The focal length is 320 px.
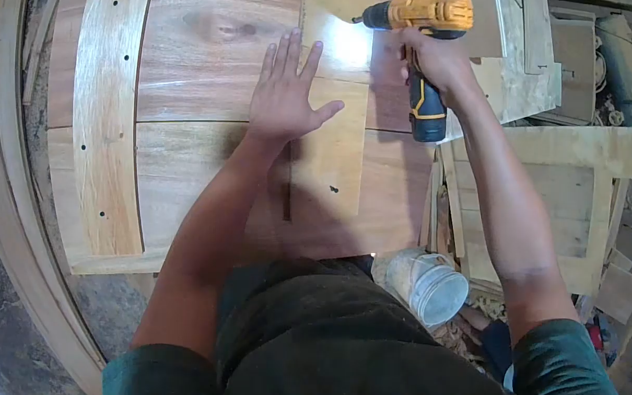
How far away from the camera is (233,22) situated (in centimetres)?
43.1

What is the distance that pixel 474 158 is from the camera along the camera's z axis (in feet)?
1.14

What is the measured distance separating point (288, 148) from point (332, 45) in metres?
0.18

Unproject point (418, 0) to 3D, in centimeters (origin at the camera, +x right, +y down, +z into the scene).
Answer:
(11.5, -24.3, 32.4)

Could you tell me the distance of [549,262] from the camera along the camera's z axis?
0.969ft

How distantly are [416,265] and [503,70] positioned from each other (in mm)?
1204

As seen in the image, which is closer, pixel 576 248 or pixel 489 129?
pixel 489 129

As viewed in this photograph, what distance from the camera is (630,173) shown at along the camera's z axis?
0.90m

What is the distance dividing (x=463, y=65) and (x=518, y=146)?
119.5 centimetres

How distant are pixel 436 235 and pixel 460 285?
1.102 feet

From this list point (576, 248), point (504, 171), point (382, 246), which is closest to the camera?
point (504, 171)

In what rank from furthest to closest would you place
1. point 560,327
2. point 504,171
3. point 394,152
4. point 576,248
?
point 576,248 > point 394,152 > point 504,171 > point 560,327

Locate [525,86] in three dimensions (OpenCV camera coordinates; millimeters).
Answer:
(554, -308, 695)

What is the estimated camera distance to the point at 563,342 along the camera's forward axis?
21.9 cm

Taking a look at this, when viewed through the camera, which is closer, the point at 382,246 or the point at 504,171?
the point at 504,171

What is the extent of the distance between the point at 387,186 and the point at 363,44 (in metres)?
0.28

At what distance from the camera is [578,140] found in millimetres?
1049

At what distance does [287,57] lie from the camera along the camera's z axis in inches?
18.06

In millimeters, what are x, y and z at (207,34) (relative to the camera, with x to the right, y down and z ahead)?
(-173, -244, 425)

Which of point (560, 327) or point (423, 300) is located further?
point (423, 300)

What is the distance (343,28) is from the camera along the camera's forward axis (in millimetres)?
473

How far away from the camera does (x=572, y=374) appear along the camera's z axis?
190mm

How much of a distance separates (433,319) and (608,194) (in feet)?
3.89
